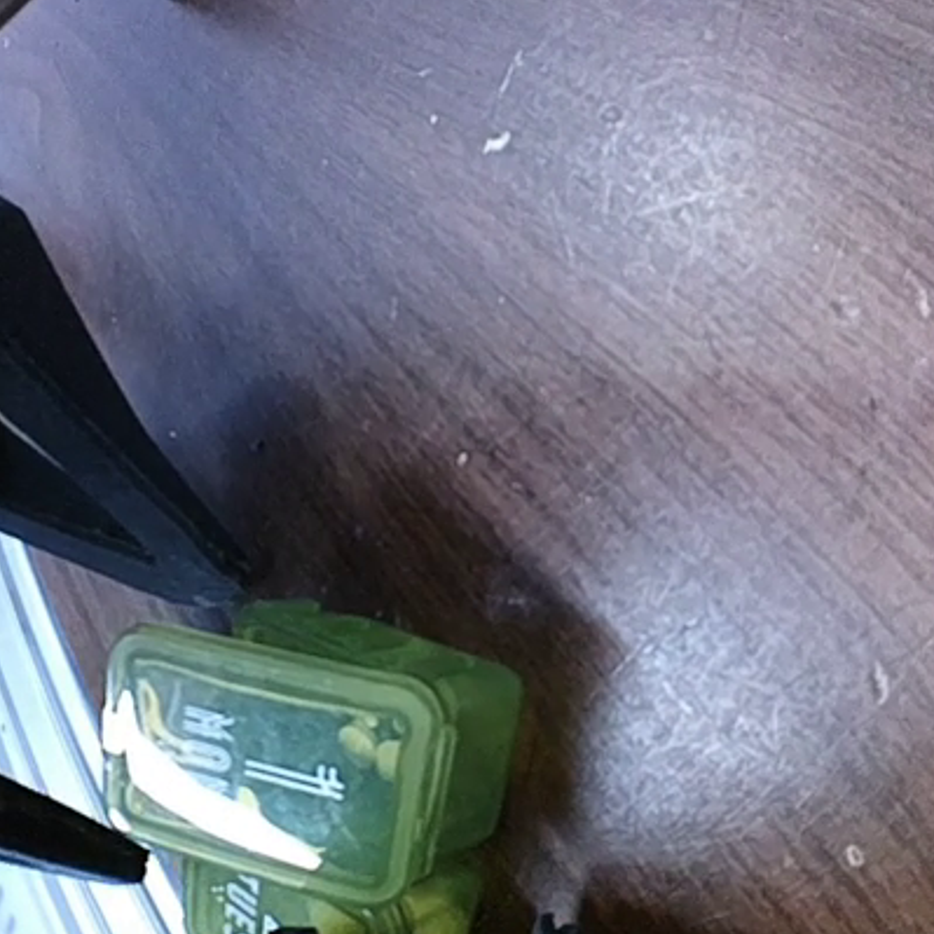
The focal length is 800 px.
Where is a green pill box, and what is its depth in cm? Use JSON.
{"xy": [338, 764], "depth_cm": 8.4}
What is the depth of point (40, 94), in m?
0.24
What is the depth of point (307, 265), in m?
0.13
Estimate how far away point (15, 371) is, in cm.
10.6
